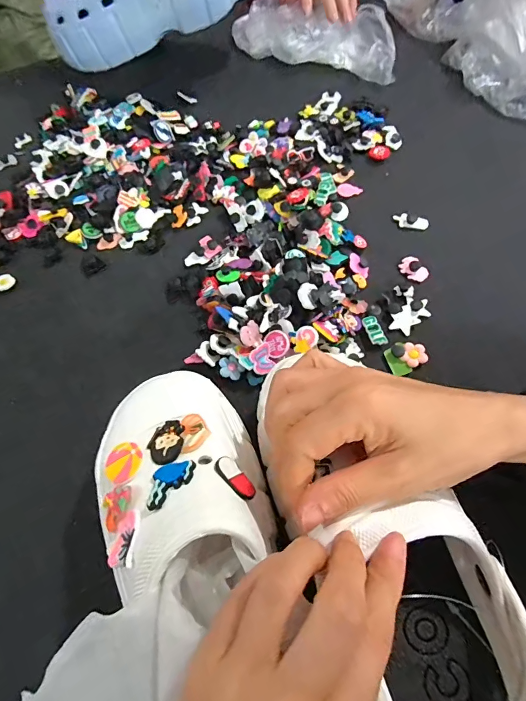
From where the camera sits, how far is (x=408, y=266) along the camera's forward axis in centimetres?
40.1

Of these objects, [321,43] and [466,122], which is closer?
[466,122]

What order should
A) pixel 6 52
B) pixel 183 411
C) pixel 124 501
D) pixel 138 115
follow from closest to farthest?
pixel 124 501
pixel 183 411
pixel 138 115
pixel 6 52

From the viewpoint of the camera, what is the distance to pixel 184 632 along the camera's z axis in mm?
182

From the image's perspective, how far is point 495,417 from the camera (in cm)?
20.9

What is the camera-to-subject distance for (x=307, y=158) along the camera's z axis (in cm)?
48.1

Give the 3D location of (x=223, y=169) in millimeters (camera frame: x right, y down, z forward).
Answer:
(-48, -222, 491)

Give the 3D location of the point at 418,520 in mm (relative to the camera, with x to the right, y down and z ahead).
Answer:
(78, 85, 200)

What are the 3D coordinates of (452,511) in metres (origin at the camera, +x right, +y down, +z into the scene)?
(0.099, 0.084, 0.209)

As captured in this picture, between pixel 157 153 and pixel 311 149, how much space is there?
194 millimetres

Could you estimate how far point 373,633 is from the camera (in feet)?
0.523

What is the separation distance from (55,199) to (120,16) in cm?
22.9

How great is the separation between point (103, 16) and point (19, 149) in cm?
20.0

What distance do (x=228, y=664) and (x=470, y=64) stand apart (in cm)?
66.8

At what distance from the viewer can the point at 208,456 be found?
0.245 m

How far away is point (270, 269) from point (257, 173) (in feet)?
0.485

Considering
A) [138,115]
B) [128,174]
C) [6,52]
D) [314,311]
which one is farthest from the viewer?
[6,52]

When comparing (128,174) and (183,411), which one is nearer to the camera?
(183,411)

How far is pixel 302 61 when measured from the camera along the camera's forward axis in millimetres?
572

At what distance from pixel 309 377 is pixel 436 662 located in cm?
16.4

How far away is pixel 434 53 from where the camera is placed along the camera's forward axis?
576 mm

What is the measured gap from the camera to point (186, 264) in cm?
43.1

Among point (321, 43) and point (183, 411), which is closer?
point (183, 411)
